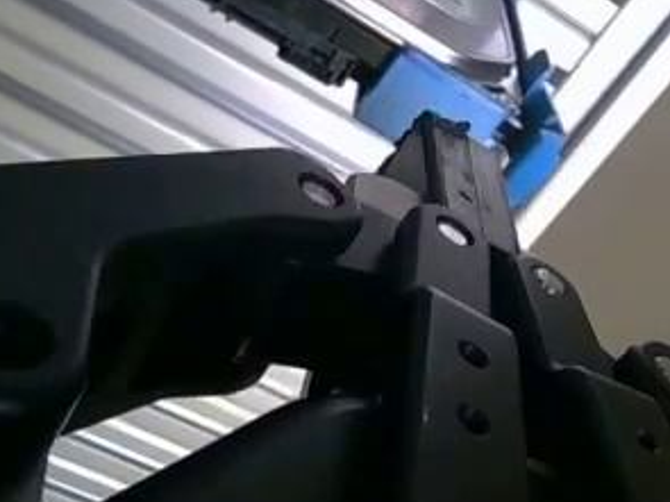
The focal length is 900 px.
Measured from the camera, point (x=103, y=5) is thirty-five centimetres away.
The camera sees point (x=503, y=464) at a depth of eight centimetres.
Looking at point (x=337, y=312) and point (x=39, y=39), the camera sits closer to point (x=337, y=312).
The depth of point (x=375, y=407) is nine centimetres.
From the look of it, point (x=353, y=185) is thirteen centimetres from the camera.
The direct distance between point (x=337, y=312) and point (x=375, y=407) works out to two centimetres.
Point (x=176, y=139) sits thirty-eight centimetres from the camera.
Point (x=103, y=5) and point (x=353, y=185) sit about twenty-five centimetres from each other.
